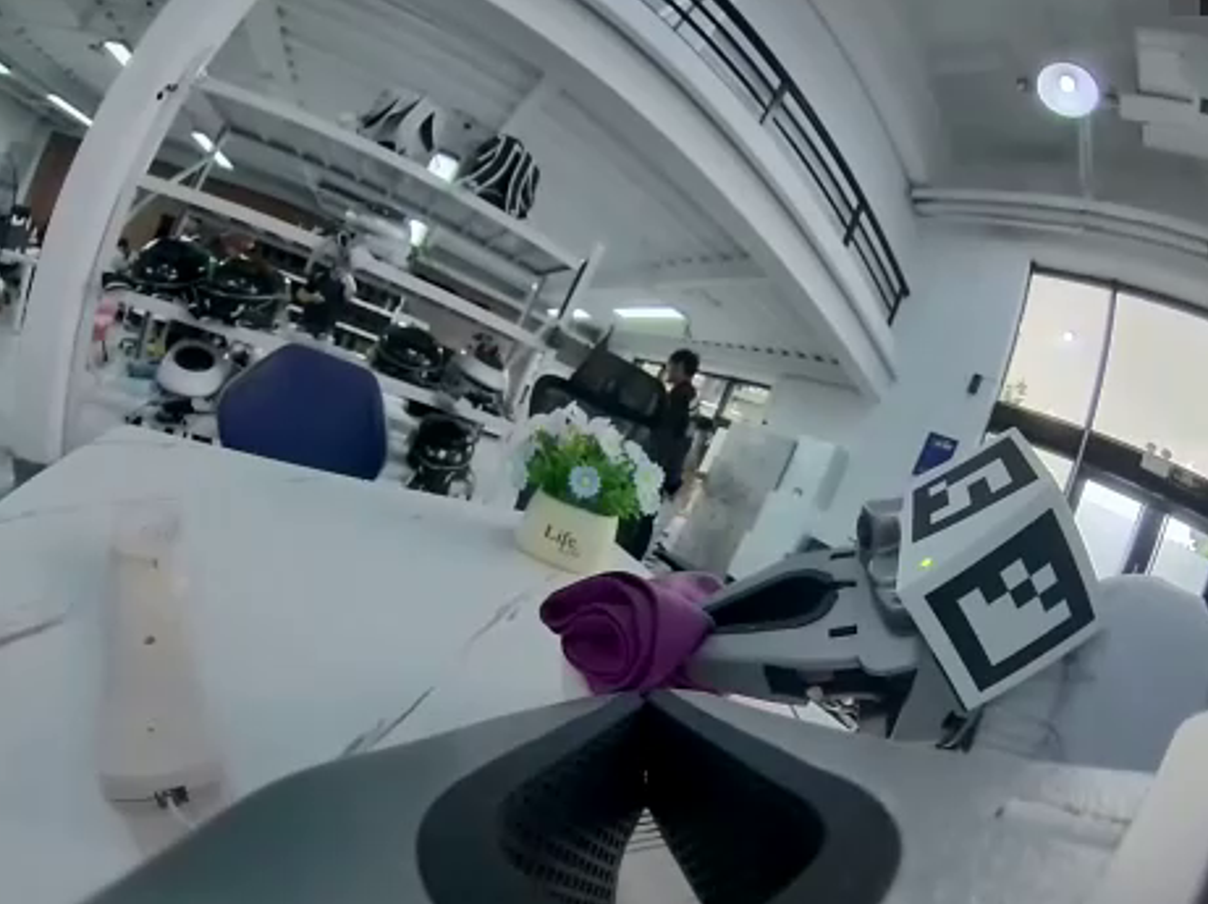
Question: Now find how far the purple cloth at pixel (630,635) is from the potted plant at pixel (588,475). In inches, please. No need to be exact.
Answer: Roughly 11 in.

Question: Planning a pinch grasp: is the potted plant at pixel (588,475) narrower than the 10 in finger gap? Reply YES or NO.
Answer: YES.

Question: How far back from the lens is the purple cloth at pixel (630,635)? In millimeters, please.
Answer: Roughly 178 mm.

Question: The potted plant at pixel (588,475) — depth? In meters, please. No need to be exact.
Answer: Roughly 0.43 m.

